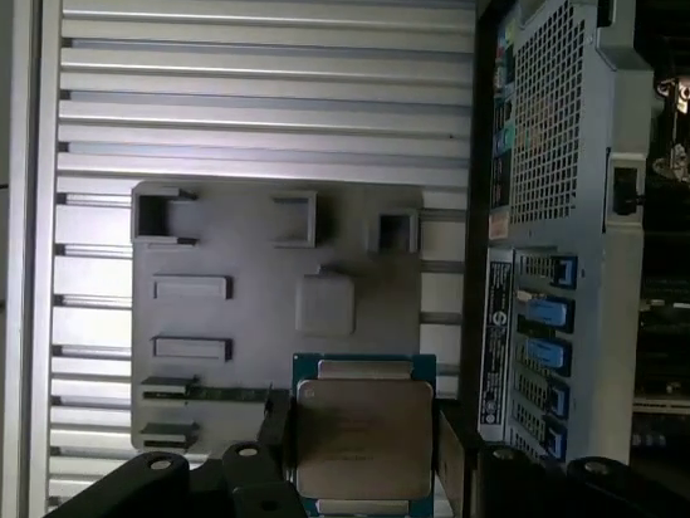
Input: For the point at (523, 224) and the point at (73, 192), whose distance to the camera is larger?
Output: The point at (73, 192)
Input: For the point at (629, 11) and the point at (499, 244), whose distance to the camera is larger?
Output: The point at (499, 244)
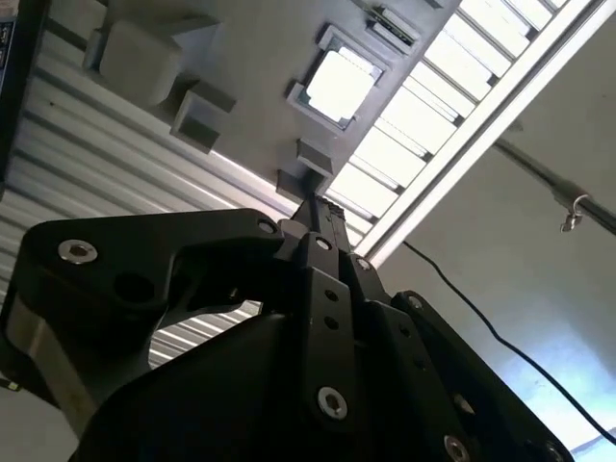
Input: For the point at (206, 382) and the point at (226, 84), whose distance to the camera is larger?
Output: The point at (226, 84)
Input: For the point at (374, 168) and the point at (533, 393), whose distance to the camera is larger?
Output: The point at (533, 393)
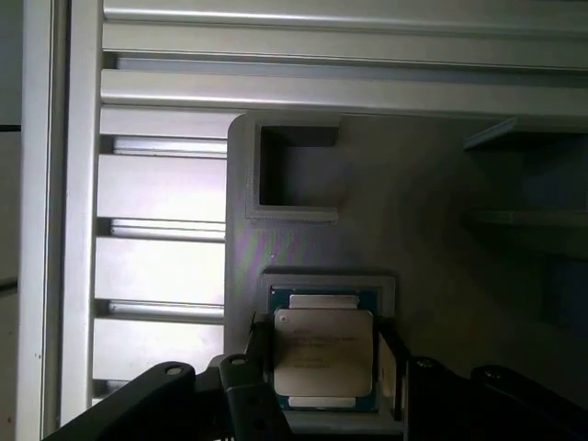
Input: For the point at (197, 390) and the point at (554, 179), whose distance to the camera is larger?
Output: The point at (554, 179)
